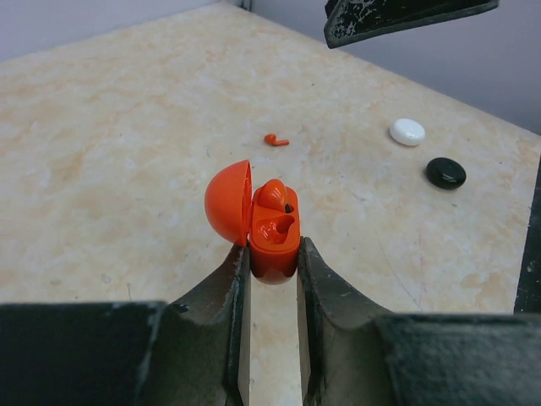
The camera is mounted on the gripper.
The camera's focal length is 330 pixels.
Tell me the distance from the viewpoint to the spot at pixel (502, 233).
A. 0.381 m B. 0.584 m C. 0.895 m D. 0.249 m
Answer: A
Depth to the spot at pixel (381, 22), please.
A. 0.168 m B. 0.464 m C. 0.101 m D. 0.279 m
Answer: A
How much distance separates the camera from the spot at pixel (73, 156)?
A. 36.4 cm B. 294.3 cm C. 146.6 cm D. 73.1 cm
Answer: A
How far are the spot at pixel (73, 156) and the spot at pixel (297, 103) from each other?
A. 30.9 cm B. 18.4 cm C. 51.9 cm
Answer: A
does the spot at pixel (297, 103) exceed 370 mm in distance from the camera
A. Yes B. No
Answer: A
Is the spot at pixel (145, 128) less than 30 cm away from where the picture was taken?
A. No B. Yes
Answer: A
